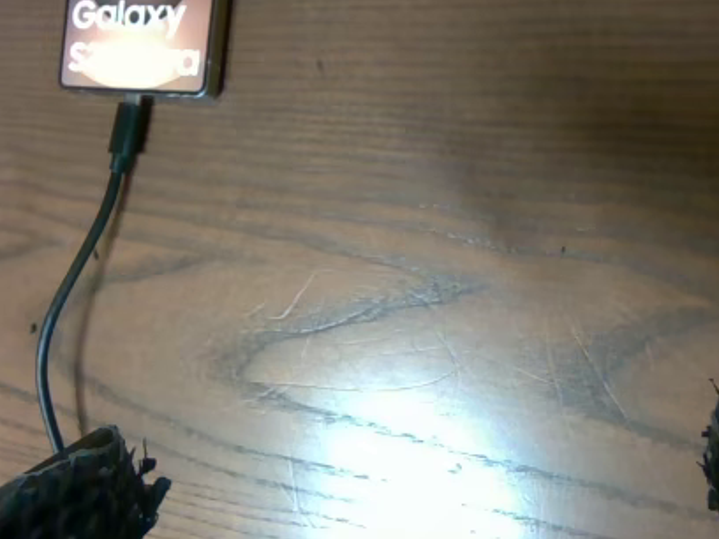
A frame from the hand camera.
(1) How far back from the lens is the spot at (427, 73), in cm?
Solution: about 21.1 cm
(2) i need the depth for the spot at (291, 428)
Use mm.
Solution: about 233 mm
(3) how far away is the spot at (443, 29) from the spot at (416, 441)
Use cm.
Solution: about 15.5 cm
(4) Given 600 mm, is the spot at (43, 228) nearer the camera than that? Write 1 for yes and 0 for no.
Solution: 1
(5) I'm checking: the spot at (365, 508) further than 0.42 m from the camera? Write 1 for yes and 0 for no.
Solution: 0
